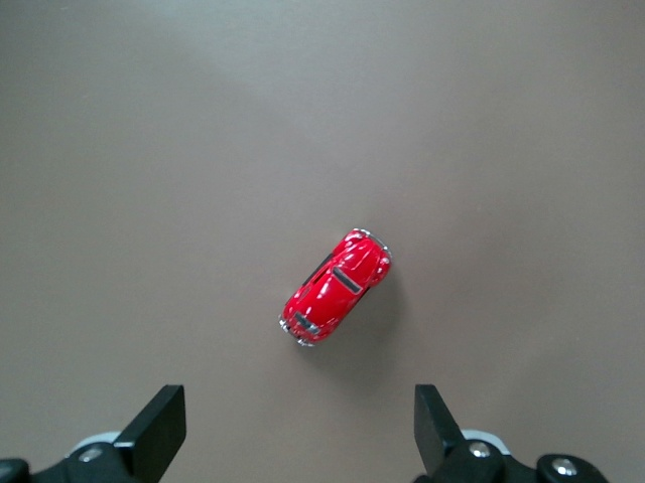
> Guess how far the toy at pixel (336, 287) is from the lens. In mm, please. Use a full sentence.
The camera sees the toy at pixel (336, 287) at a depth of 288 mm.
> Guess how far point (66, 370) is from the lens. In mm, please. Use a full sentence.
The camera sees point (66, 370) at a depth of 365 mm.
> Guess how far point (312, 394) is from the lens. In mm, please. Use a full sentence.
The camera sees point (312, 394) at a depth of 362 mm.
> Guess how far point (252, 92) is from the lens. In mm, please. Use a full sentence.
The camera sees point (252, 92) at a depth of 336 mm.
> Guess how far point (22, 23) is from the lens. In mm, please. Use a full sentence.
The camera sees point (22, 23) at a depth of 324 mm.
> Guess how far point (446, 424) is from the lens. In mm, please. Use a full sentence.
The camera sees point (446, 424) at a depth of 119 mm.
